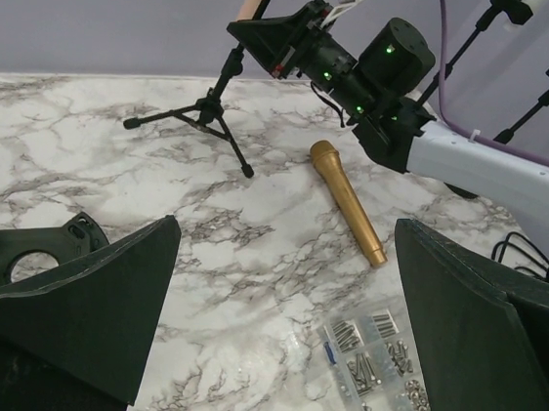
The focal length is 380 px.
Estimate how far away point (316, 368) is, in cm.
47.5
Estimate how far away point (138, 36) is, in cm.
60.6
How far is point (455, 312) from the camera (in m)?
0.093
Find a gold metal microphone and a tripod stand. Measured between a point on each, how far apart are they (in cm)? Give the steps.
Gold metal microphone: pixel (325, 157), depth ≈ 65.2 cm
Tripod stand: pixel (208, 105), depth ≈ 59.5 cm
Offset in the image plane ≈ 20.1 cm
Depth offset = 65.2 − 59.5 = 5.7 cm
Distance = √(offset in the image plane² + depth offset²) = √(20.1² + 5.7²) = 20.9 cm
